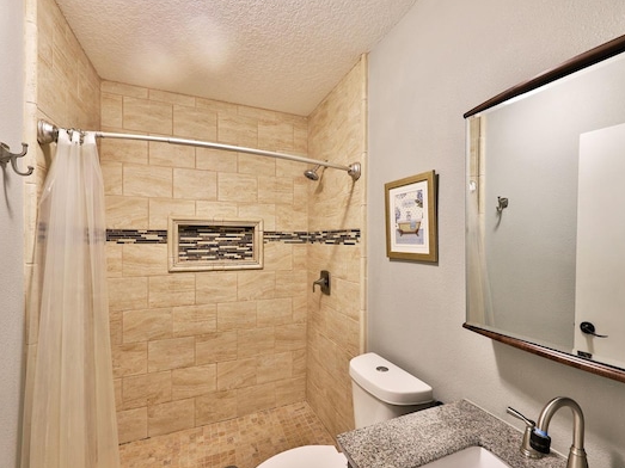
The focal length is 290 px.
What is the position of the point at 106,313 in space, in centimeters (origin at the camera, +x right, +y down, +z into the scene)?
(-88, 34, 126)

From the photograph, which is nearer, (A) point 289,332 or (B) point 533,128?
(B) point 533,128

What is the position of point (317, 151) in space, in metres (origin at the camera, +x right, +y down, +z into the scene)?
(0.04, -0.65, 2.28)

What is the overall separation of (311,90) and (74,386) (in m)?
2.03

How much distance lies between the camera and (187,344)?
2079 millimetres

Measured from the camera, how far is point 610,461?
64 centimetres

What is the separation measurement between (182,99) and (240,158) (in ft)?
1.81

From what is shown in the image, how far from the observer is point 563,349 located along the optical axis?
0.71m

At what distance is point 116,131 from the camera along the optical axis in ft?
6.53

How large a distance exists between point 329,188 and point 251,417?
1.83m

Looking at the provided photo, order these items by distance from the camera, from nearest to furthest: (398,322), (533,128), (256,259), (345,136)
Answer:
(533,128) < (398,322) < (345,136) < (256,259)

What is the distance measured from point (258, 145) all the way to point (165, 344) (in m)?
1.61

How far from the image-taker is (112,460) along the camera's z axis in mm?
1231

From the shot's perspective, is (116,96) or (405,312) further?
(116,96)

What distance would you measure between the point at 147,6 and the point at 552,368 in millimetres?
2071

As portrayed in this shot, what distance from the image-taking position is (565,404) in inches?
25.8

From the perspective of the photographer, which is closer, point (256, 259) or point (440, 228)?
point (440, 228)

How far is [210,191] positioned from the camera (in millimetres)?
2161

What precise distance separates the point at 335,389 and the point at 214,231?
142 centimetres

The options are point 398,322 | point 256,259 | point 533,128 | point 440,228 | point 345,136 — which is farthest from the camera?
point 256,259

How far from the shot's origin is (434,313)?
1.16 meters

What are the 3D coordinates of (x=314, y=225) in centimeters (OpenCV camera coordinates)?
(2, -7, 230)

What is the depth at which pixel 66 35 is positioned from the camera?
1461mm
